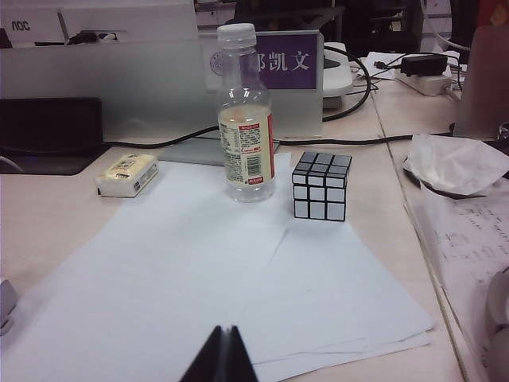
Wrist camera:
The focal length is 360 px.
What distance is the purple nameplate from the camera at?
about 553 mm
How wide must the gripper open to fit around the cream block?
about 71 mm
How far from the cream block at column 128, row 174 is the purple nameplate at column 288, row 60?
about 290 mm
